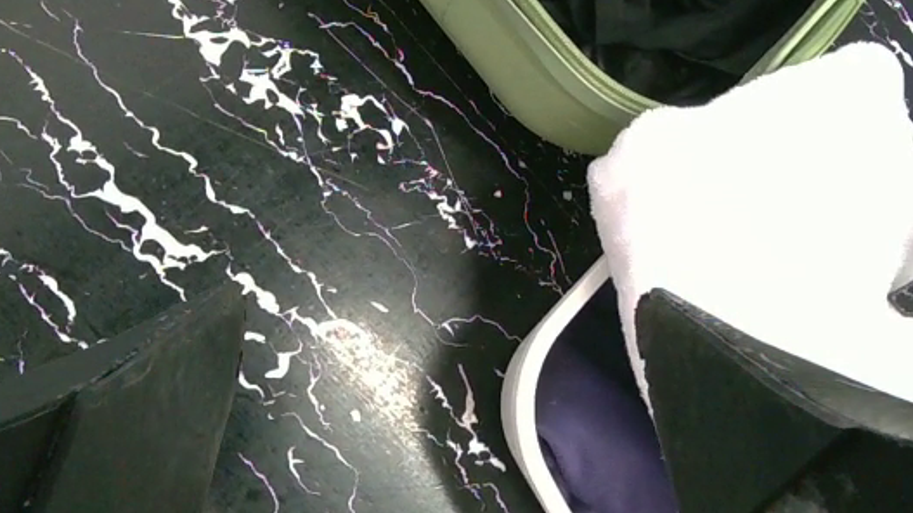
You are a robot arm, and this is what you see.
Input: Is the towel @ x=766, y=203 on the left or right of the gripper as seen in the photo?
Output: right
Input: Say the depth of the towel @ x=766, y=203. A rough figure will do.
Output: about 0.31 m
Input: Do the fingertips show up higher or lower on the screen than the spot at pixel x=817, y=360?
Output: higher
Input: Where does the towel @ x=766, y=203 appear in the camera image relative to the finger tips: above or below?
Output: above
